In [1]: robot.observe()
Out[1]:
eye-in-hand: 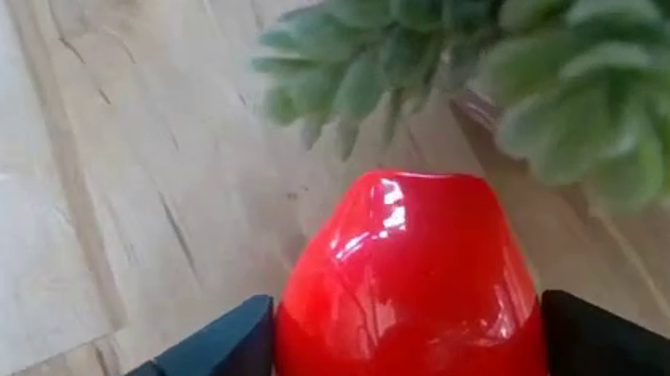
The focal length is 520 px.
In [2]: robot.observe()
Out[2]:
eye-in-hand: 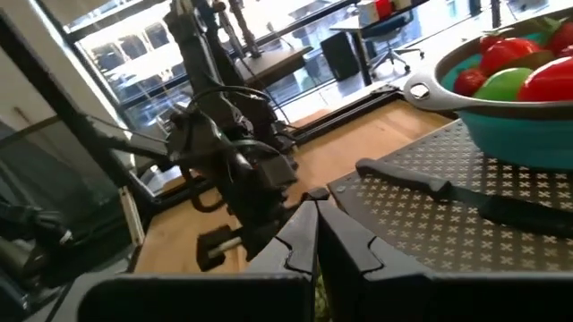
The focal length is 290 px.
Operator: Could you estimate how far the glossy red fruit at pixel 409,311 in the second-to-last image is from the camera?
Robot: 88 mm
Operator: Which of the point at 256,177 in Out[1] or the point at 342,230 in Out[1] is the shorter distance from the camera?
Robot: the point at 342,230 in Out[1]
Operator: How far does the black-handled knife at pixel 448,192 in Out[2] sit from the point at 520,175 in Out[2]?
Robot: 59 mm
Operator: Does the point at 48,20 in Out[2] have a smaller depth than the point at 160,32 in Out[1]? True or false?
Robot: false
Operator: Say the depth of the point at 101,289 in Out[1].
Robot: 122 mm
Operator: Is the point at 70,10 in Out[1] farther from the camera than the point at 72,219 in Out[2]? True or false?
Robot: false
